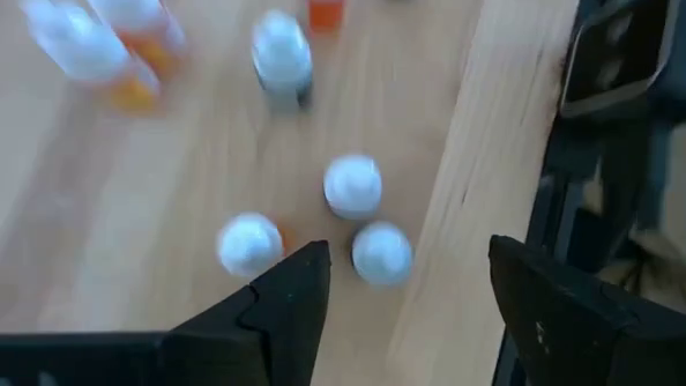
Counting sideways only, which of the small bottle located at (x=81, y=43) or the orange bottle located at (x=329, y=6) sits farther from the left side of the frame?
the orange bottle
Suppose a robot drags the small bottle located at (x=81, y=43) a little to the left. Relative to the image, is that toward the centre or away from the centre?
away from the centre
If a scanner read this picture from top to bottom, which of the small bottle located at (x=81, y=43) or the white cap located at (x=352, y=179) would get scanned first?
the small bottle
